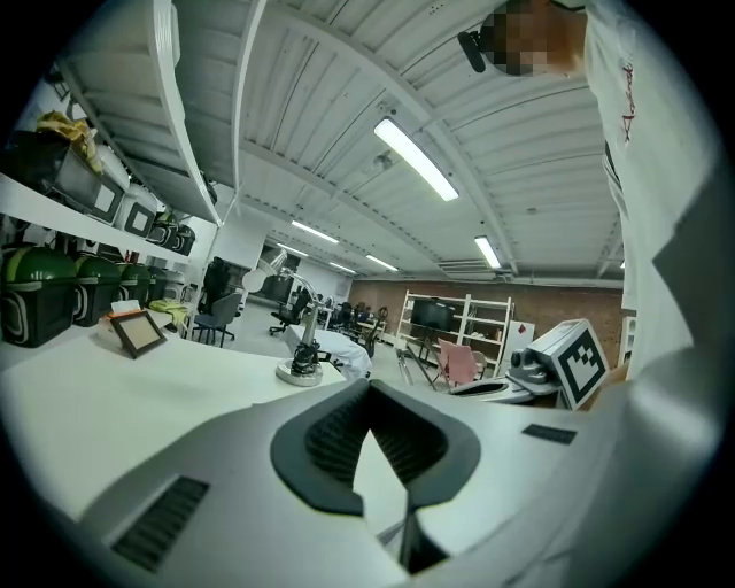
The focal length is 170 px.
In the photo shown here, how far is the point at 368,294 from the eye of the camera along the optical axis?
585.0 cm

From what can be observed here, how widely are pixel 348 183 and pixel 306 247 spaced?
288.0 centimetres

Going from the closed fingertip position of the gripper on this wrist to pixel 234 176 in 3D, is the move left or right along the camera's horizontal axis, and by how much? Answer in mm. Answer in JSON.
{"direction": "left", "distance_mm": 1180}

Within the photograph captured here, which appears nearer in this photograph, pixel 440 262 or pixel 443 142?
pixel 443 142

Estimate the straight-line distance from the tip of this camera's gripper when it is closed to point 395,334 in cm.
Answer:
507.7

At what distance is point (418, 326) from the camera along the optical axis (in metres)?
4.70

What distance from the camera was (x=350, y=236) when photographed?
453.7 cm

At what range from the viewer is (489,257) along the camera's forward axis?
110.36 inches

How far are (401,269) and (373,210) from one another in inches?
92.71

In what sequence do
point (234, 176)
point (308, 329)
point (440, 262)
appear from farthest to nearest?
1. point (440, 262)
2. point (234, 176)
3. point (308, 329)

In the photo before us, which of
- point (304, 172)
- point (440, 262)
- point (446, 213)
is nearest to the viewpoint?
point (304, 172)

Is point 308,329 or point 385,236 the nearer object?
point 308,329

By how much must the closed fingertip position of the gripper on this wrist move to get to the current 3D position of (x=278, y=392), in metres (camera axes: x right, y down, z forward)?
(-0.232, 0.207, 0.267)

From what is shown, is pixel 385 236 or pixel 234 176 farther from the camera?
pixel 385 236

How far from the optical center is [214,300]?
195.7 cm

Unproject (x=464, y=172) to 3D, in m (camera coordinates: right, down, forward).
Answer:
(1.069, -1.286, 1.527)

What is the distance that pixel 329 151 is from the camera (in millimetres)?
1943

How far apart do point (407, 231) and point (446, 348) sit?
251.6 cm

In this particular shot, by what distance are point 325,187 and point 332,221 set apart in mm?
1417

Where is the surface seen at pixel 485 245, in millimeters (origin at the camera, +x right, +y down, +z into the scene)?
(1963, -751, 2492)

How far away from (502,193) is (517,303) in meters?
2.98

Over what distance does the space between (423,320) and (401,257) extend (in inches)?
77.93

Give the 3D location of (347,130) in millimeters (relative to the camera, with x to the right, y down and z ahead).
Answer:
(-220, -1857, 1574)

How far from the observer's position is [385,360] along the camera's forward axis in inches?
150.11

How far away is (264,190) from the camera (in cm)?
312.4

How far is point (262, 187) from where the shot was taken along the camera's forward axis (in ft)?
10.01

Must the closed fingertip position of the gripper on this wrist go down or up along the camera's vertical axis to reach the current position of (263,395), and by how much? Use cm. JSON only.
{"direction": "down", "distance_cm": 19.7}
